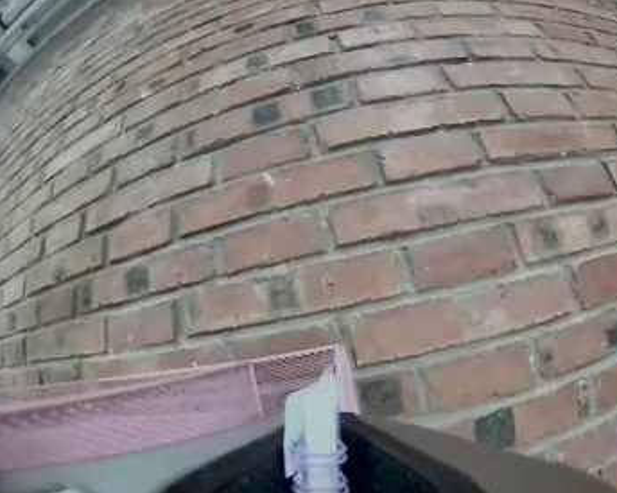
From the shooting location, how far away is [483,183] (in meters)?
0.259

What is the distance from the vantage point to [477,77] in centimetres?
30.2

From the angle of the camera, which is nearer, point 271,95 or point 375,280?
point 375,280

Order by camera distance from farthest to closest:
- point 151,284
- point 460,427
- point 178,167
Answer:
1. point 178,167
2. point 151,284
3. point 460,427

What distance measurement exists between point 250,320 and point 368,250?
139 millimetres

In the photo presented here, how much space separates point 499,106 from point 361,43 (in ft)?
0.701

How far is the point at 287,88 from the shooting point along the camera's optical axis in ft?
1.146

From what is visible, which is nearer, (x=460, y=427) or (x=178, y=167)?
(x=460, y=427)

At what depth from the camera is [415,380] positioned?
0.715 feet

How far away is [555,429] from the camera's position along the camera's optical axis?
171mm

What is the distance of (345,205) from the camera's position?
282 mm

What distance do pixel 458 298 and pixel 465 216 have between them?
8.6cm

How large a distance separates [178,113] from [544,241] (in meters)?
0.509

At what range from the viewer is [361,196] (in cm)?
28.3

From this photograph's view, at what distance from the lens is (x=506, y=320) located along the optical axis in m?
0.216

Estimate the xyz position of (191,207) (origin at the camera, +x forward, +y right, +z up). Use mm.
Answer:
(322, -143, 50)

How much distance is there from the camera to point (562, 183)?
0.241m

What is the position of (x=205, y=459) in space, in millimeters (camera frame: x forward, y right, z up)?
(60, -30, -59)

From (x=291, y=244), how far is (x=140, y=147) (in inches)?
11.85

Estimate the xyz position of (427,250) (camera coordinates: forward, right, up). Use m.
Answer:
(0.251, 0.117, -0.002)

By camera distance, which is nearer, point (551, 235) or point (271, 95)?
point (551, 235)

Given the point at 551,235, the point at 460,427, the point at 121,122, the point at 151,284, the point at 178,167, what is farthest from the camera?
the point at 121,122

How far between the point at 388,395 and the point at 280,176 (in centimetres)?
25.5
